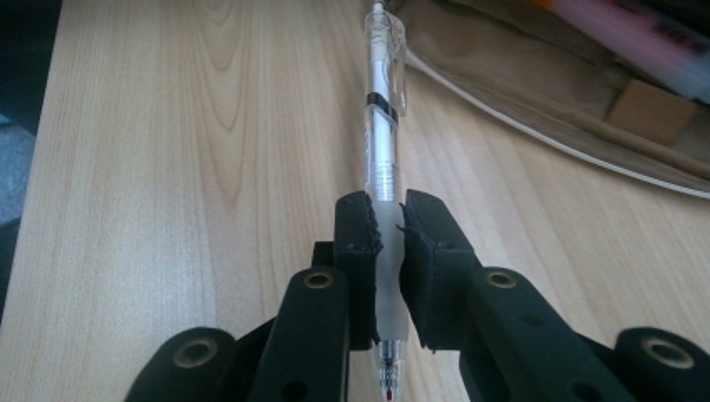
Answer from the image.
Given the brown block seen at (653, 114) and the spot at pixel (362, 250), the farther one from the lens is the brown block seen at (653, 114).
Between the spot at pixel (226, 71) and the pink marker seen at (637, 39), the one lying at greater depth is the spot at pixel (226, 71).
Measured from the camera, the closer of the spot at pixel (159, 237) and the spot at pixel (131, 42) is the spot at pixel (159, 237).
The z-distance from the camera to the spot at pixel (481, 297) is 0.062 metres.
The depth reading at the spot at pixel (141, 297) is 0.147 metres.
